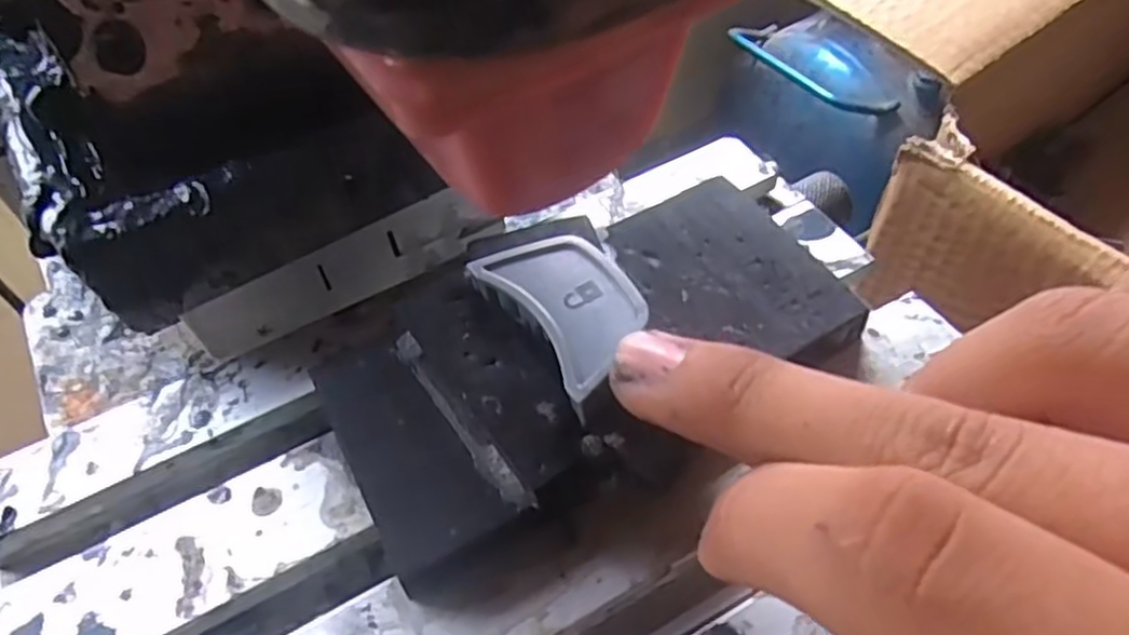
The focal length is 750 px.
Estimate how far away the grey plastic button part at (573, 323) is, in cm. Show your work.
Endpoints: (466, 264), (589, 423)
Physical size ≈ 3.8 cm
Size in pixels = √((589 − 466)² + (423 − 264)²) = 201 px
Depth = focal length × physical size ÷ size in pixels = 750 × 3.8 ÷ 201 = 14.2 cm
